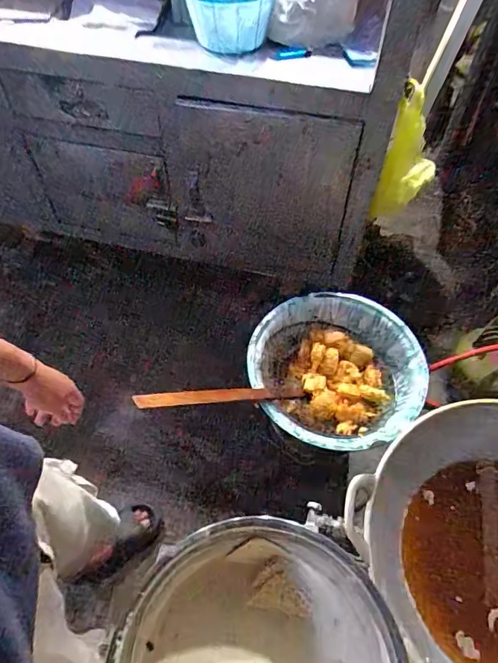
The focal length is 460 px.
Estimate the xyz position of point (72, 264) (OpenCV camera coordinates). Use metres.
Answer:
(-0.603, -0.228, 1.556)

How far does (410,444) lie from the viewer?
85.6cm

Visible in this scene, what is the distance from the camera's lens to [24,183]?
139.8cm

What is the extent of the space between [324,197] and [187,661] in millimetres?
1053

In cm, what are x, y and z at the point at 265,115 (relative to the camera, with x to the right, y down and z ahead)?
(3.6, -48.6, 102.1)

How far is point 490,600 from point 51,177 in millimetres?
1472

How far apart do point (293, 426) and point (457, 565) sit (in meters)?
0.39

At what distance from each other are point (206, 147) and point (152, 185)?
0.21 meters

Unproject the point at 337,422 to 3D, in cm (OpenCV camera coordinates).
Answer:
(20.4, 21.1, 105.2)

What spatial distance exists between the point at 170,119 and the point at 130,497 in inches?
41.18

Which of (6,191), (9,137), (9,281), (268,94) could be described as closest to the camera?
(268,94)

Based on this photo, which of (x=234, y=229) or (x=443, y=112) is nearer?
(x=234, y=229)

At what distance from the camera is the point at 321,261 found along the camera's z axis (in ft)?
4.72

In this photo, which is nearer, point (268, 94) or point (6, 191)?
point (268, 94)

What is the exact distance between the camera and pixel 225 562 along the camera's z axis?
25.21 inches

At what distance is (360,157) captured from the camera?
1.06m

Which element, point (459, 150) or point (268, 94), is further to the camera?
point (459, 150)

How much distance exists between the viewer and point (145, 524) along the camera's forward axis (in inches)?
50.32

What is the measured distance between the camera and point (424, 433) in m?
0.86

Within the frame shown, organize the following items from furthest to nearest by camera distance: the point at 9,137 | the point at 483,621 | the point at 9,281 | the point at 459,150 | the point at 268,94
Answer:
the point at 459,150
the point at 9,281
the point at 9,137
the point at 268,94
the point at 483,621

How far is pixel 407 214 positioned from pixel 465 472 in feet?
4.70

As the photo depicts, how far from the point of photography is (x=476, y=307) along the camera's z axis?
1.62 m

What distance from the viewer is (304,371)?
3.680ft
